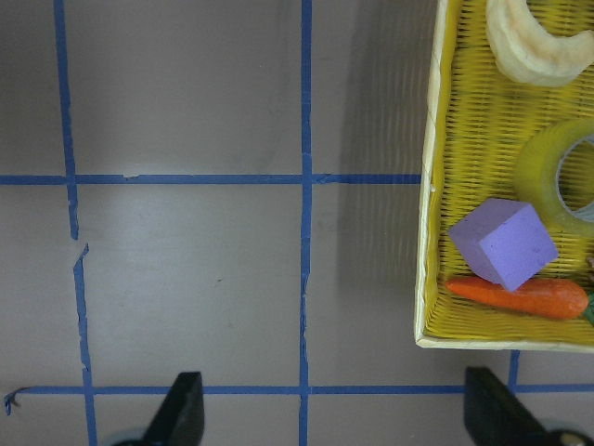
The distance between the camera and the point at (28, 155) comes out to 44.1 cm.
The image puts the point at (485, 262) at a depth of 39.7 cm.
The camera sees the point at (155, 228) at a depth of 45.4 cm.
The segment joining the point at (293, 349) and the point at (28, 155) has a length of 34.6 cm.
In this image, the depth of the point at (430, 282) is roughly 41.0 cm.
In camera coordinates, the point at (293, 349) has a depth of 47.9 cm.
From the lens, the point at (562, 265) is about 45.9 cm away.
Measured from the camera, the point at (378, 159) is 44.4 cm away.
